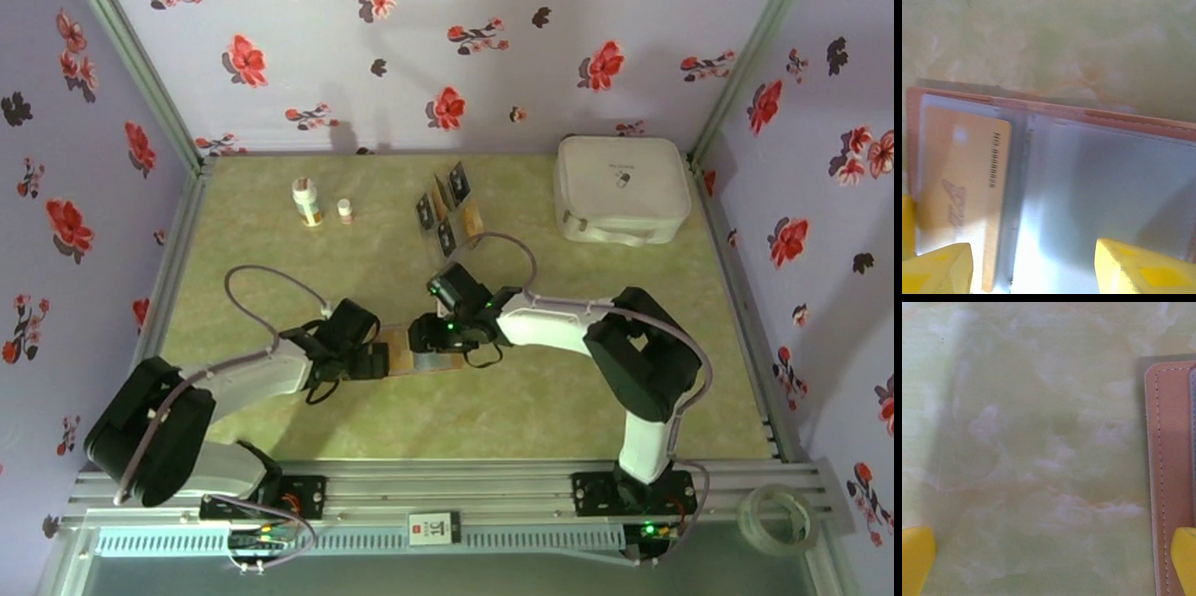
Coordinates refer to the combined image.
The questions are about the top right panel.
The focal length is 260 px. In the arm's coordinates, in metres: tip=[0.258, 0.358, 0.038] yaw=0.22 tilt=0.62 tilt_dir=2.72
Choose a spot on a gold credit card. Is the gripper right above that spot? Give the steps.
Gold credit card: pixel (963, 184)
Going straight down, the gripper lands at: (1052, 236)
Offset right in the image: about -0.045 m
Offset up in the image: about 0.019 m
Image right, in the arm's axes = (cos(yaw), sin(yaw)) = (cos(0.22), sin(0.22)) = (0.976, 0.218)
Image up, in the arm's axes = (-sin(yaw), cos(yaw)) = (-0.218, 0.976)
Move = offset right * image right + offset up * image up = -0.045 * (0.976, 0.218) + 0.019 * (-0.218, 0.976) = (-0.048, 0.009) m
Target = tip + move = (0.258, 0.358) + (-0.048, 0.009) = (0.210, 0.367) m
Length of the move = sqrt((-0.048)^2 + 0.009^2) = 0.049 m
Lined up (within 0.02 m)? 0.049 >= 0.02, so no
